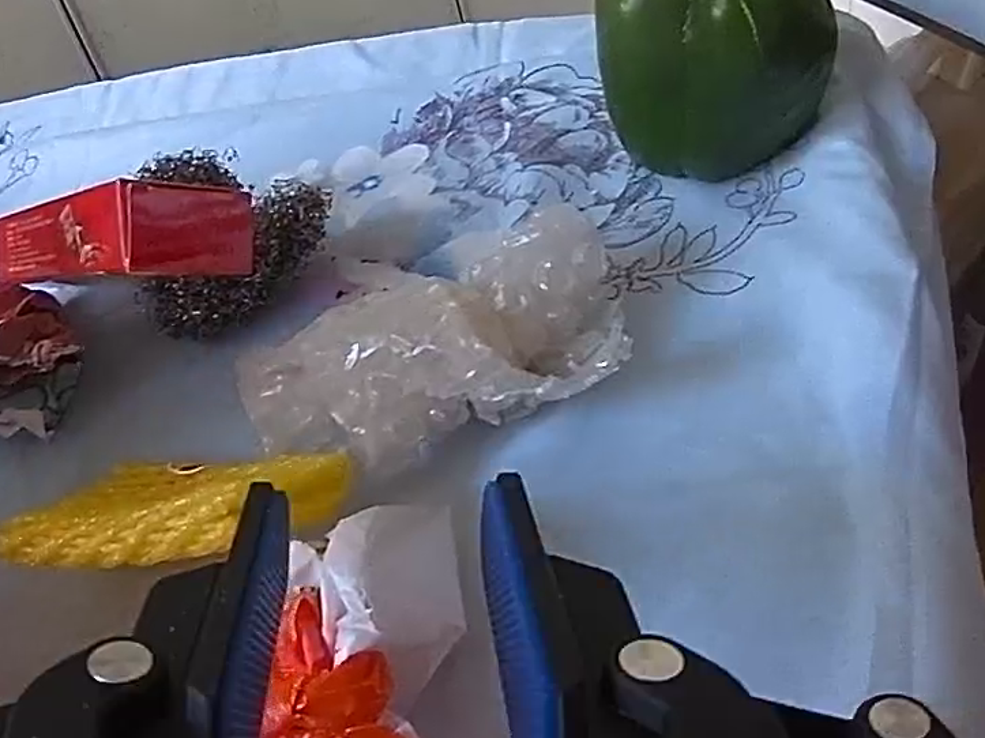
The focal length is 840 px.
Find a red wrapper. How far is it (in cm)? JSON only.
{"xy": [109, 229], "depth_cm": 20.9}
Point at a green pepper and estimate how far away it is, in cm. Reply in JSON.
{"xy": [715, 14], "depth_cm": 21.5}
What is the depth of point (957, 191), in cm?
42.2
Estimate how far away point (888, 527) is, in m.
0.159
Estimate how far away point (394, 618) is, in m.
0.147
